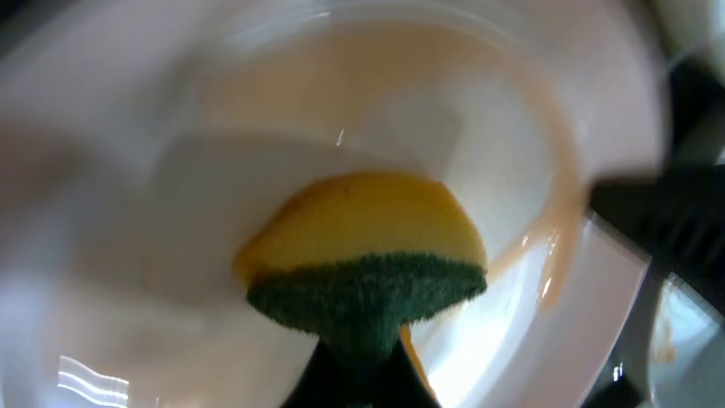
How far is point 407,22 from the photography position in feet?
0.263

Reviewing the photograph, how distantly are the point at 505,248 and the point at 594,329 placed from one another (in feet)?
0.253

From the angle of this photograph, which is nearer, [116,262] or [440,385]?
[116,262]

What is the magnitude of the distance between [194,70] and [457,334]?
108mm

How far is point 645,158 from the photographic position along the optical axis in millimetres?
145

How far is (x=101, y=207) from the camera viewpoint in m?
0.068

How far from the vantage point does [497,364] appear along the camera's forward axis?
14.2 centimetres

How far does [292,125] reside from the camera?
77mm

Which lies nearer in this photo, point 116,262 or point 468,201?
point 116,262

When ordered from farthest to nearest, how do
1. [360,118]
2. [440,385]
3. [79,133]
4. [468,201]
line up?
[440,385] > [468,201] > [360,118] > [79,133]

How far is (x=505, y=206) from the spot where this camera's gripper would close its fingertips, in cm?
6.1

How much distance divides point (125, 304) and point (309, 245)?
0.131 ft

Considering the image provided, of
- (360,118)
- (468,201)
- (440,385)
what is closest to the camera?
(360,118)

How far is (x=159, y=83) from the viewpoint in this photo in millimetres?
64

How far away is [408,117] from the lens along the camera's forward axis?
89 millimetres

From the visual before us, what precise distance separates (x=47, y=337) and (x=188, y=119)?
4.8cm

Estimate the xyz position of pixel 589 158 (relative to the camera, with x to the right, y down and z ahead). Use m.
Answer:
(0.079, -0.016, 0.128)

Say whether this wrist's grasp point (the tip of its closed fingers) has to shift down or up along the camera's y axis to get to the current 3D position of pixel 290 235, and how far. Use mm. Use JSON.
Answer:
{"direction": "up", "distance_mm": 27}

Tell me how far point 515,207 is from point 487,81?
0.045 m

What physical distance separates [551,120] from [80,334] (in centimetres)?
13.2

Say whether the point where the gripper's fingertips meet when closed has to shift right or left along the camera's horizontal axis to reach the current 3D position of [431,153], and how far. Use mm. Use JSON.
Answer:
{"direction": "right", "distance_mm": 19}

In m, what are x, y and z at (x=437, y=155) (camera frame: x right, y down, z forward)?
(0.020, -0.013, 0.098)

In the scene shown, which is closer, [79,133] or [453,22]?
[79,133]

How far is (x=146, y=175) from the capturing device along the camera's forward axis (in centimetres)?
7.0

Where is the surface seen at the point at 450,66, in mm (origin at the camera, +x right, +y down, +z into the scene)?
(21, -33, 89)

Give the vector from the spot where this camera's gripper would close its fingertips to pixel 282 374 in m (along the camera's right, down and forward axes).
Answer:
(-0.021, 0.012, 0.003)

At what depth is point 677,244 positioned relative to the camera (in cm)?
11.1
